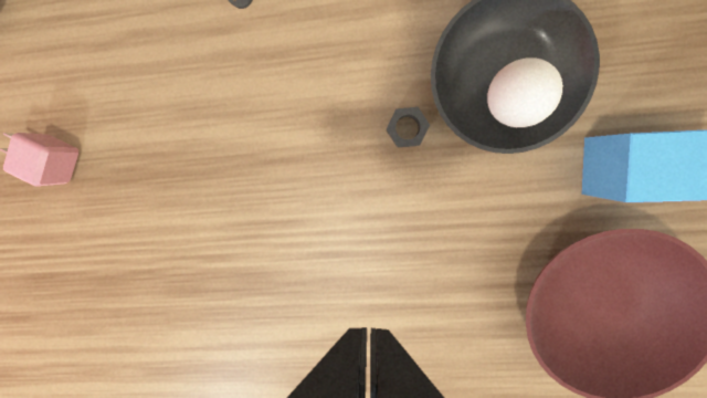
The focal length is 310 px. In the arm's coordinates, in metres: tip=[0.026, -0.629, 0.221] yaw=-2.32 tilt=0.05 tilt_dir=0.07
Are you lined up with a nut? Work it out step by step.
Nut: pixel (408, 114)
Going straight down, the gripper lands at: (376, 228)
Gap right in the image: about 0.020 m
Gap up in the image: about 0.083 m
Image right, in the arm's axes = (cos(yaw), sin(yaw)) = (cos(-2.32), sin(-2.32)) = (-0.681, -0.732)
Image up, in the arm's axes = (-sin(yaw), cos(yaw)) = (0.732, -0.681)
Move = gap right * image right + gap up * image up = 0.020 * (-0.681, -0.732) + 0.083 * (0.732, -0.681) = (0.047, -0.071) m
Goal = tip + move = (0.026, -0.629) + (0.047, -0.071) = (0.073, -0.700) m
Length of the move = sqrt(0.047^2 + (-0.071)^2) = 0.085 m
Lined up (within 0.02 m)? 0.085 >= 0.02, so no
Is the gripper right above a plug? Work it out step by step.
Plug: pixel (40, 158)
Going straight down, the gripper lands at: (376, 228)
Gap right in the image: about -0.242 m
Gap up in the image: about 0.051 m
Image right, in the arm's axes = (cos(yaw), sin(yaw)) = (cos(-2.32), sin(-2.32)) = (-0.681, -0.732)
Image up, in the arm's axes = (-sin(yaw), cos(yaw)) = (0.732, -0.681)
Move = gap right * image right + gap up * image up = -0.242 * (-0.681, -0.732) + 0.051 * (0.732, -0.681) = (0.202, 0.142) m
Goal = tip + move = (0.026, -0.629) + (0.202, 0.142) = (0.228, -0.487) m
Length of the move = sqrt(0.202^2 + 0.142^2) = 0.247 m
Lined up (within 0.02 m)? 0.247 >= 0.02, so no
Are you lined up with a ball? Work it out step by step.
Ball: pixel (525, 92)
Going straight down, the gripper lands at: (376, 228)
Gap right in the image: about 0.081 m
Gap up in the image: about 0.090 m
Image right, in the arm's axes = (cos(yaw), sin(yaw)) = (cos(-2.32), sin(-2.32)) = (-0.681, -0.732)
Image up, in the arm's axes = (-sin(yaw), cos(yaw)) = (0.732, -0.681)
Move = gap right * image right + gap up * image up = 0.081 * (-0.681, -0.732) + 0.090 * (0.732, -0.681) = (0.011, -0.121) m
Goal = tip + move = (0.026, -0.629) + (0.011, -0.121) = (0.037, -0.750) m
Length of the move = sqrt(0.011^2 + (-0.121)^2) = 0.121 m
Lined up (within 0.02 m)? 0.121 >= 0.02, so no
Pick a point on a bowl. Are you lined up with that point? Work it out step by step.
Bowl: pixel (500, 43)
Going straight down, the gripper lands at: (376, 228)
Gap right in the image: about 0.080 m
Gap up in the image: about 0.130 m
Image right, in the arm's axes = (cos(yaw), sin(yaw)) = (cos(-2.32), sin(-2.32)) = (-0.681, -0.732)
Image up, in the arm's axes = (-sin(yaw), cos(yaw)) = (0.732, -0.681)
Move = gap right * image right + gap up * image up = 0.080 * (-0.681, -0.732) + 0.130 * (0.732, -0.681) = (0.041, -0.147) m
Goal = tip + move = (0.026, -0.629) + (0.041, -0.147) = (0.067, -0.776) m
Length of the move = sqrt(0.041^2 + (-0.147)^2) = 0.153 m
Lined up (within 0.02 m)? 0.153 >= 0.02, so no
